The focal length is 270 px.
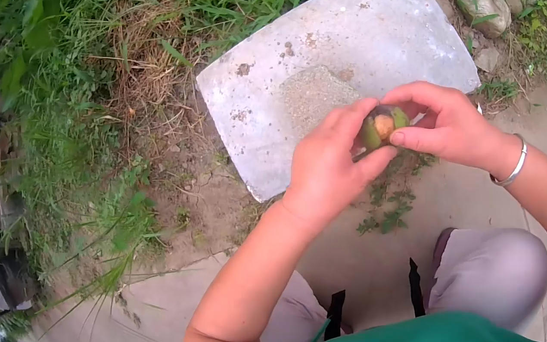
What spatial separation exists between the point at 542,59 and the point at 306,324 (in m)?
0.855

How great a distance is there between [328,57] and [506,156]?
285 millimetres

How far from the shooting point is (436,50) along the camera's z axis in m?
0.308

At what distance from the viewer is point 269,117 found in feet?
1.343

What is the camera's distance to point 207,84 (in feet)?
1.454

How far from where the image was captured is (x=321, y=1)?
35.4cm

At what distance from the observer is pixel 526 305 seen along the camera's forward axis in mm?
173

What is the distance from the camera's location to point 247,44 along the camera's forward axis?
407mm

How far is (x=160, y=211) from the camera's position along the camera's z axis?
0.769 metres

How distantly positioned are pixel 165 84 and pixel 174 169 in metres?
0.243

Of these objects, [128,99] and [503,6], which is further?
[128,99]

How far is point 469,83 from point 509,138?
0.598 ft

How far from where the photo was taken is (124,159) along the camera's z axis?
733 millimetres

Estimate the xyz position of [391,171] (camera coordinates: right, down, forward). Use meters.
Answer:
(0.256, 0.004, 0.535)

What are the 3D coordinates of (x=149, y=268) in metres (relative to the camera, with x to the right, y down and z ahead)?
(-0.467, 0.360, 0.854)

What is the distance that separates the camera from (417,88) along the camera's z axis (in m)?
0.201

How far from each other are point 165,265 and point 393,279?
711mm

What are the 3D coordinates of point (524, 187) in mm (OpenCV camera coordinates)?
(236, 23, 168)

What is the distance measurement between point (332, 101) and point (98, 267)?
1312mm
